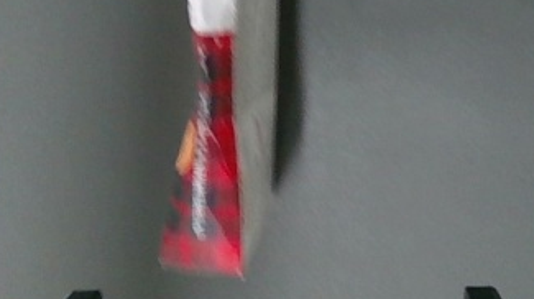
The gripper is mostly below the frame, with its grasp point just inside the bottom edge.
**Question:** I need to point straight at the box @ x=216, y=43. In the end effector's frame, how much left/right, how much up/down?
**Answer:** The sideways and vertical offset from the gripper's axis to the box @ x=216, y=43 is 35 millimeters left and 54 millimeters up.

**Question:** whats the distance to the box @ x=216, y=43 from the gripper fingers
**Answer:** Measured at the fingertips, my distance to the box @ x=216, y=43 is 137 millimeters.

